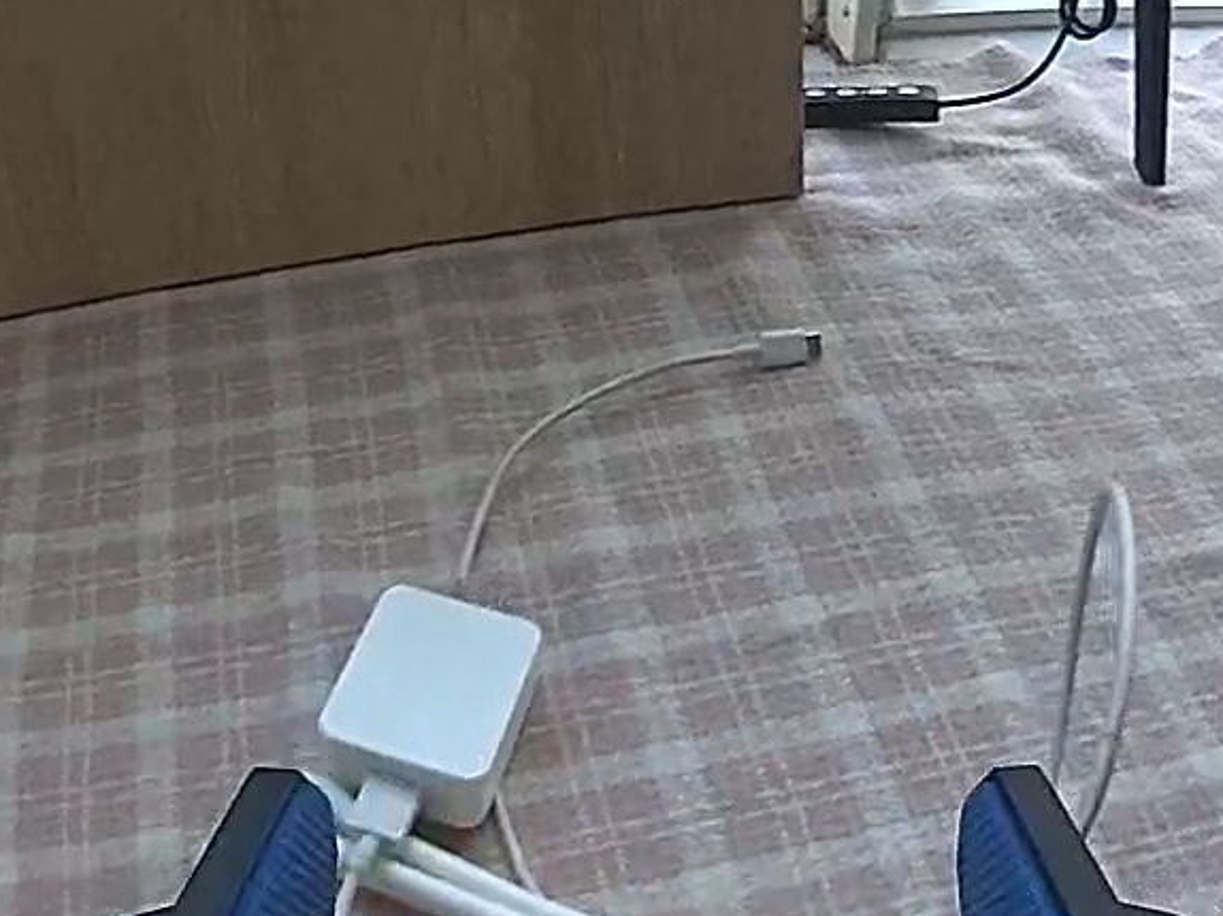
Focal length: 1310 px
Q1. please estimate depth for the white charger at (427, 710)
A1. 319 millimetres

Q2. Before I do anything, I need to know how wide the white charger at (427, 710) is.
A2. 48 millimetres

